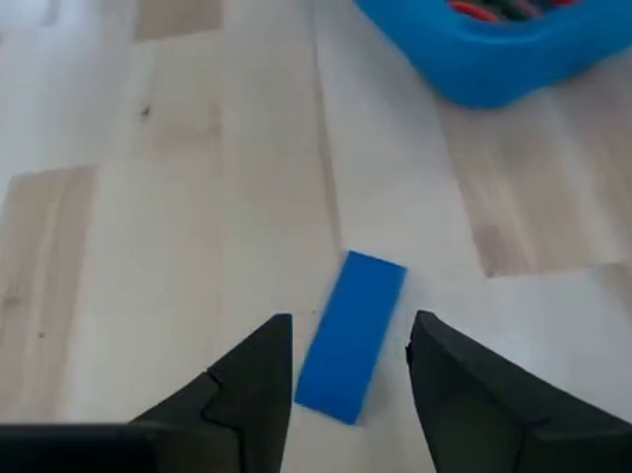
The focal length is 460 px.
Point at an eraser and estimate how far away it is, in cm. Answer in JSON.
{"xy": [351, 335], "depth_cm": 13.7}
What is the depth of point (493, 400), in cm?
6.6
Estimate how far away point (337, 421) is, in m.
0.128
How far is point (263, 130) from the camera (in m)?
0.188
